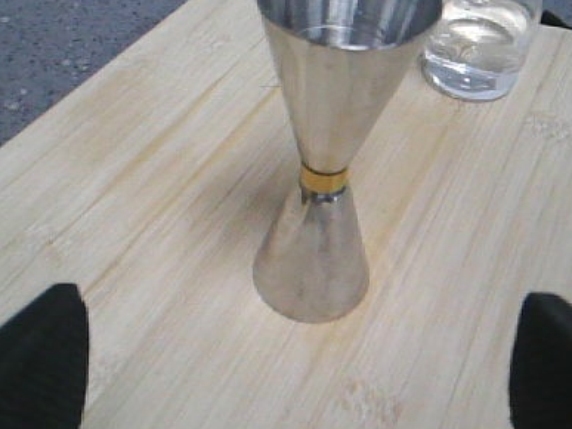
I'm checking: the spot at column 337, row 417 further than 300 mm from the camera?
No.
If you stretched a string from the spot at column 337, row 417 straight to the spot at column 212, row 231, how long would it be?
80 mm.
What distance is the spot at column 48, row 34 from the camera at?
363 mm.
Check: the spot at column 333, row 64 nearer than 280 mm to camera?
Yes.
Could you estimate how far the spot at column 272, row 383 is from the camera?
230 mm.
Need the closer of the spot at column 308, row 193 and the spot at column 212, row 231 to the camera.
The spot at column 308, row 193.
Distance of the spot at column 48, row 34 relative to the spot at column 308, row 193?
206 mm.
